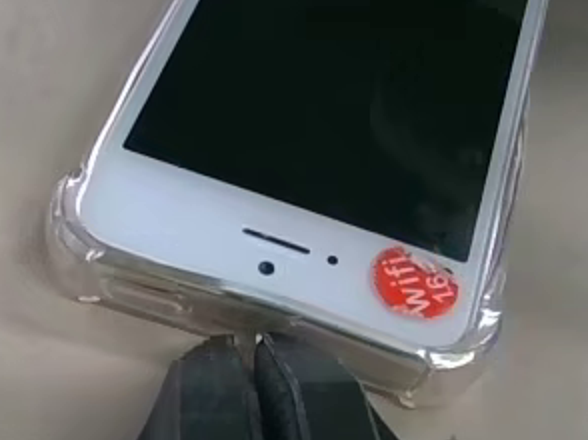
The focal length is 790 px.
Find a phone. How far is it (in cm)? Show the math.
Position in the image: (305, 159)
Opposite edges: (135, 68), (520, 130)
Span in the image = √((520 − 135)² + (130 − 68)²) = 390 px
True span ≈ 5.9 cm
Depth = focal length × true span / span in the image = 790 × 5.9 / 390 = 12.0 cm
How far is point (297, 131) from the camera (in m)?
0.116
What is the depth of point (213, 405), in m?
0.074
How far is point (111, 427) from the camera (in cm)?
10.1
